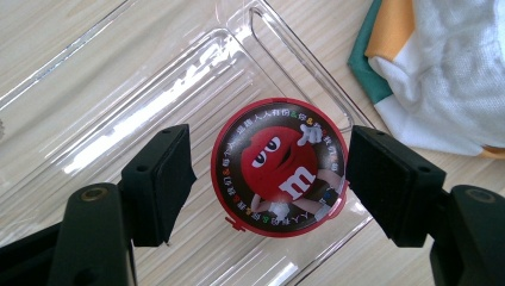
From where this photo was taken, how far away is the round red candy tin seen at (x=279, y=151), in millimeters? No need to be exact. Return JSON.
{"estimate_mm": 118}
From this photo, how wide is the round red candy tin seen at (x=279, y=151), in millimeters? No need to be exact. Return JSON.
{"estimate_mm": 60}
